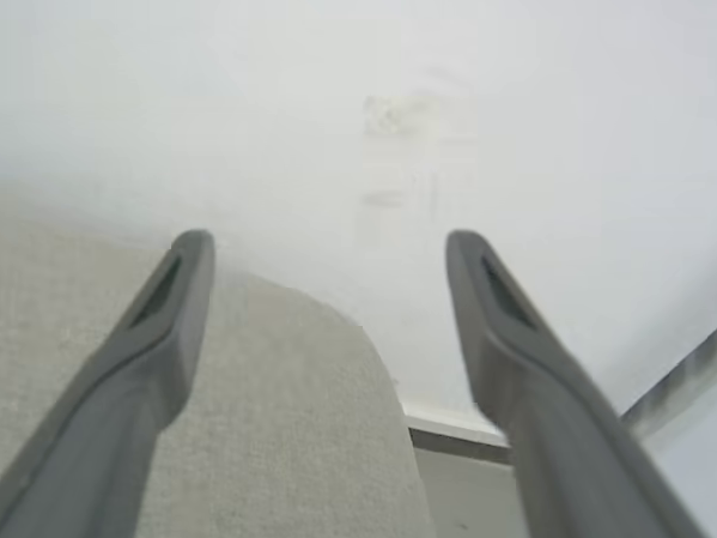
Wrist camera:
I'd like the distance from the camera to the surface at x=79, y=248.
about 398 millimetres
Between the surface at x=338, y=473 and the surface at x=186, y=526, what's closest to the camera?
the surface at x=186, y=526
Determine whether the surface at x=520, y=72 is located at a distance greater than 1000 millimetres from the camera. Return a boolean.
false
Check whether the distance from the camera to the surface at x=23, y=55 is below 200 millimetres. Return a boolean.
false
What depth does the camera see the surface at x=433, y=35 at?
about 532 millimetres
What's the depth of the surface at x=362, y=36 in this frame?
about 518 millimetres
